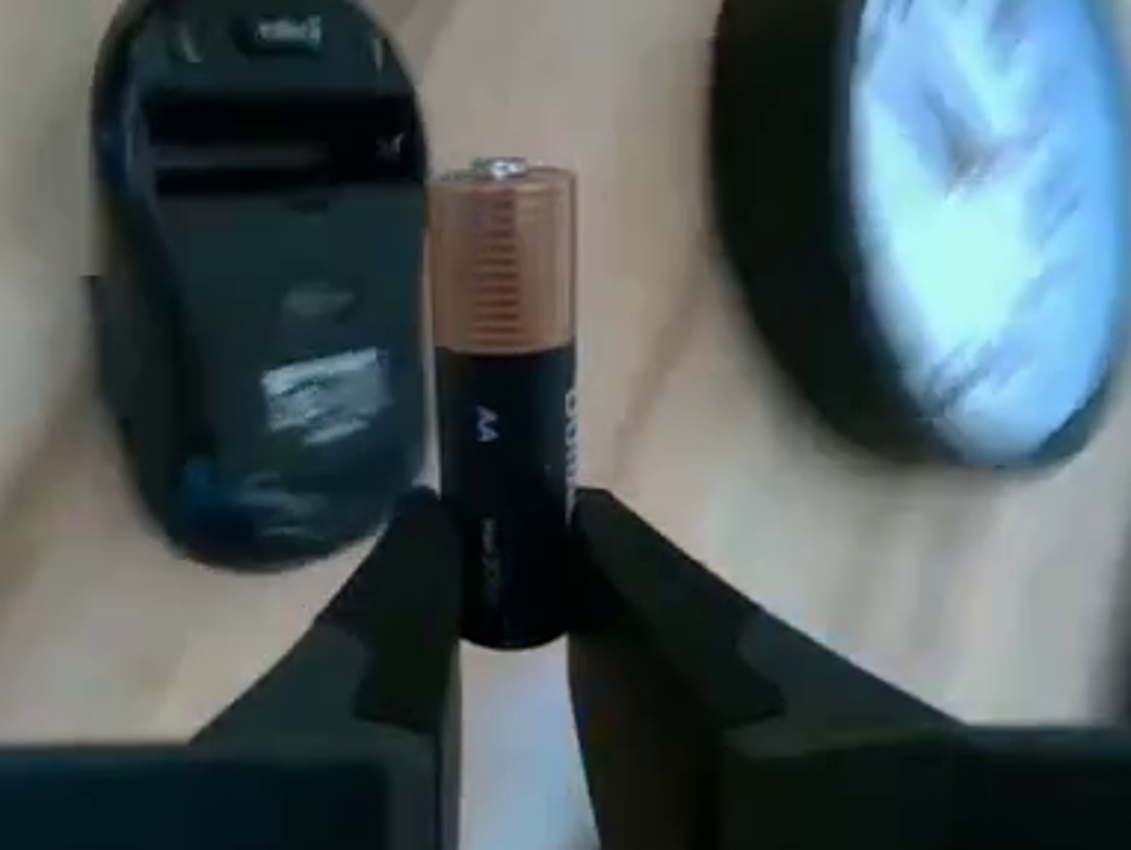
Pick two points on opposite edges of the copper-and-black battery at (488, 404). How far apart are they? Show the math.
Real size ~ 1.3 cm
Edge pixels: (436, 404), (572, 404)
Apparent size = 572 - 436 = 136 px
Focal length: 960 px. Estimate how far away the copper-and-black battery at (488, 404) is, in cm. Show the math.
Depth = focal length * real size / apparent size = 960 * 1.3 / 136 = 9.2 cm
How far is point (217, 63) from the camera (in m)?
0.155
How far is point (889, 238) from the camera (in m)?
0.267
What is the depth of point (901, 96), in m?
0.274
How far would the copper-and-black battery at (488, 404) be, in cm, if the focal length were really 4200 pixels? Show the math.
Depth = focal length * real size / apparent size = 4200 * 1.3 / 136 = 40.1 cm
